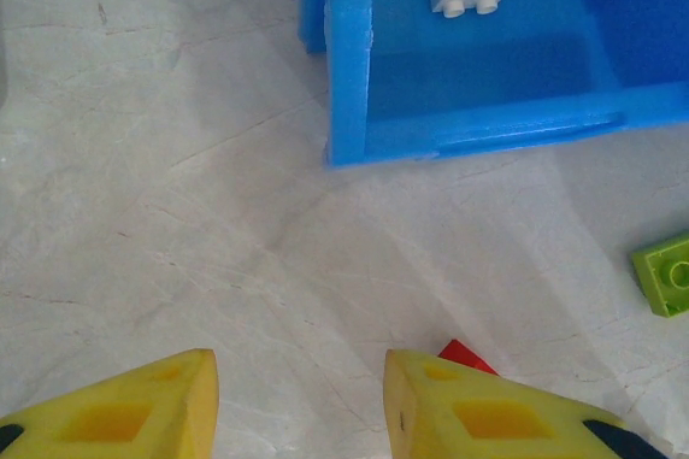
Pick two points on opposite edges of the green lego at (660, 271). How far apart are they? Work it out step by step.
Real size ≈ 3.4 cm
Edge pixels: (660, 243), (660, 316)
Apparent size = 316 − 243 = 73 px
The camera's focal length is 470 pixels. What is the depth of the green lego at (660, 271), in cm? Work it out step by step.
Depth = focal length × real size ÷ apparent size = 470 × 3.4 ÷ 73 = 21.9 cm
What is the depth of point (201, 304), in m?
0.23
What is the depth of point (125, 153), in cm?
22.8
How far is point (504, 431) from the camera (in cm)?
7.1
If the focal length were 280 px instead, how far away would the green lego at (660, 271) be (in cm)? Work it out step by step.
Depth = focal length × real size ÷ apparent size = 280 × 3.4 ÷ 73 = 13.0 cm
